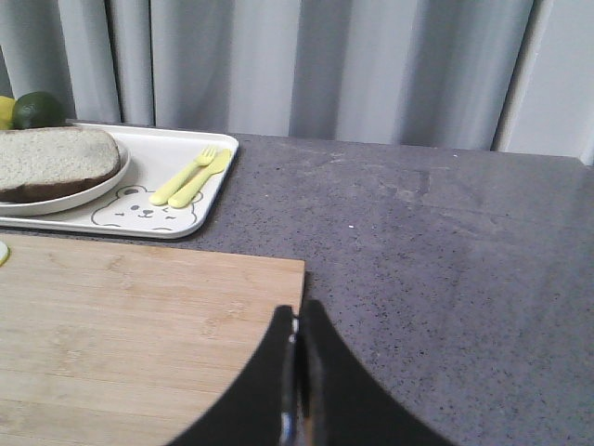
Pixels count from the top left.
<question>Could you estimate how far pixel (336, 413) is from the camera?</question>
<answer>0.068 metres</answer>
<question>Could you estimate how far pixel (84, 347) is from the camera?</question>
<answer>0.337 metres</answer>
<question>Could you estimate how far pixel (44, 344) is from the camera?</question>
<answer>0.338 metres</answer>
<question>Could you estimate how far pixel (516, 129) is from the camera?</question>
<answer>0.693 metres</answer>
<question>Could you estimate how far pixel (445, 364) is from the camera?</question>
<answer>0.359 metres</answer>
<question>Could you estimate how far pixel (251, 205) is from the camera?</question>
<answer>0.550 metres</answer>
